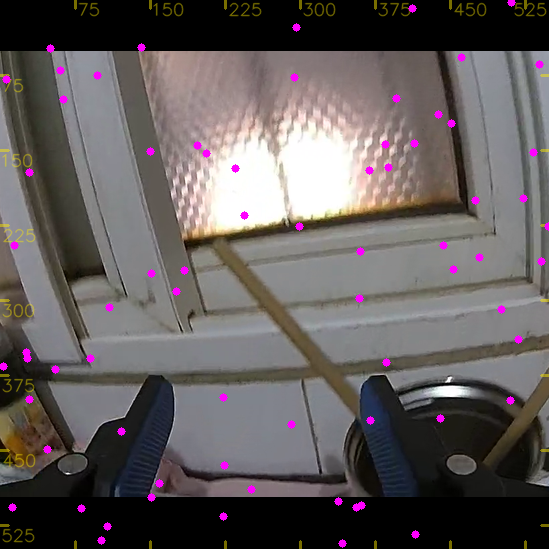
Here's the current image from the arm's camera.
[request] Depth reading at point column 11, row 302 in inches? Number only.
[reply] 14.3
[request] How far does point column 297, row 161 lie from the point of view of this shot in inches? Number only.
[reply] 12.8
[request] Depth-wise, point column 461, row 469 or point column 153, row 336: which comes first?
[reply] point column 461, row 469
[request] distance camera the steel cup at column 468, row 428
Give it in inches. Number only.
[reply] 7.4
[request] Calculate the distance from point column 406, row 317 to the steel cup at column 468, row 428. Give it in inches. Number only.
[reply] 3.6
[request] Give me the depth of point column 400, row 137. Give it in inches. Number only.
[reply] 11.8
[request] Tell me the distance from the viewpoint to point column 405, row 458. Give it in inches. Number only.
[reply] 3.0
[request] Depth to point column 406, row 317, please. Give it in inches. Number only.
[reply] 10.3
